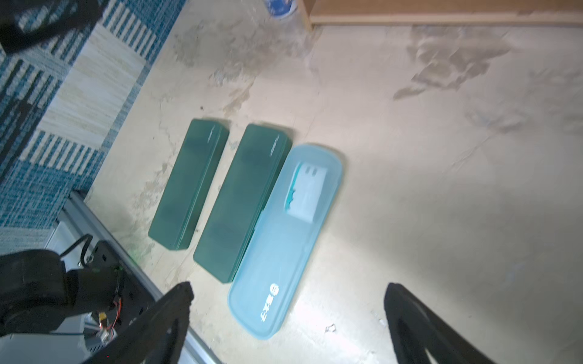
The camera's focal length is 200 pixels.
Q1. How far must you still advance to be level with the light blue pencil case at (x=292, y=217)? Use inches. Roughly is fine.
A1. around 5 inches

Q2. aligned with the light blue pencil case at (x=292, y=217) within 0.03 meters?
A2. no

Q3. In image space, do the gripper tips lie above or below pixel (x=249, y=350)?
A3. above

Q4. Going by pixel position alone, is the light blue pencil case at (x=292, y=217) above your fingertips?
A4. yes

